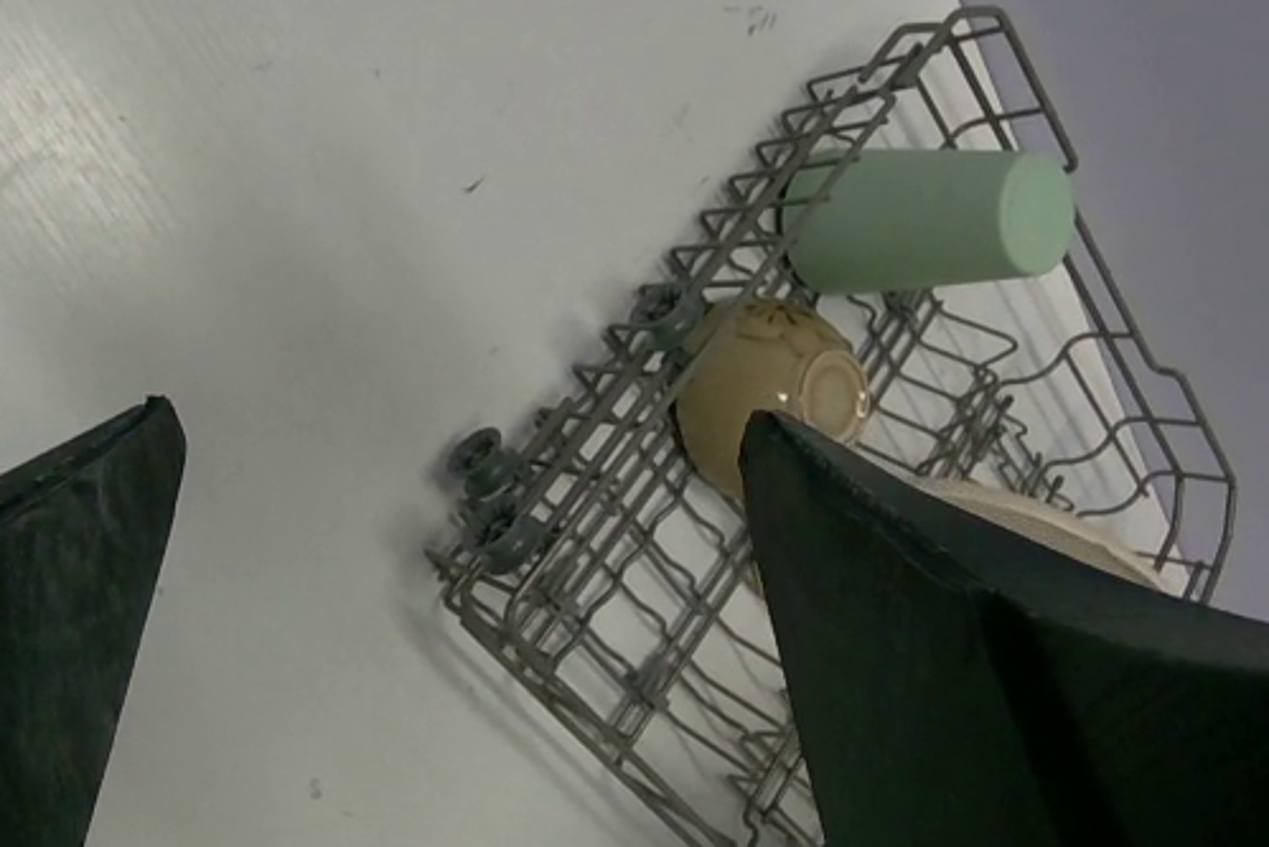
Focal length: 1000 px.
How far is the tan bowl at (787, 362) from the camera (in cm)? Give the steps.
Real span ≈ 9.5 cm
Edge pixels: (681, 429), (844, 341)
Apparent span = √((844 − 681)² + (429 − 341)²) = 185 px
Distance from the camera = focal length × real span ÷ apparent span = 1000 × 9.5 ÷ 185 = 51.4 cm
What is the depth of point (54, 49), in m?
0.380
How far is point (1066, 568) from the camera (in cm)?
8.8
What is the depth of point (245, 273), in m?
0.419
